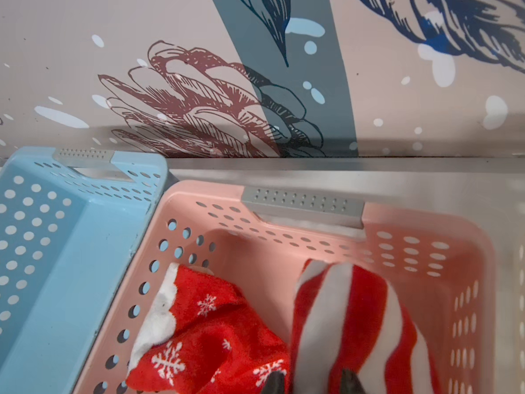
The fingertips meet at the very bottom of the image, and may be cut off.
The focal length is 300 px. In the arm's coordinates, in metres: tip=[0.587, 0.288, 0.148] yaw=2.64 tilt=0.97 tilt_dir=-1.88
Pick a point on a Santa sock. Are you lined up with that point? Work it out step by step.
Santa sock: pixel (207, 352)
Spot straight below the gripper: (309, 385)
Error right in the image ≈ -0.091 m
Error up in the image ≈ 0.015 m
Image right, in the arm's axes = (cos(yaw), sin(yaw)) = (cos(2.64), sin(2.64)) = (-0.877, 0.481)
Image up, in the arm's axes = (-sin(yaw), cos(yaw)) = (-0.481, -0.877)
Move = error right · image right + error up · image up = -0.091 · (-0.877, 0.481) + 0.015 · (-0.481, -0.877) = (0.073, -0.057) m
Goal = tip + move = (0.587, 0.288) + (0.073, -0.057) = (0.660, 0.231) m
Distance to move = √(0.073² + (-0.057)²) = 0.093 m
Lined up (within 0.02 m)? 0.093 ≥ 0.02, so no
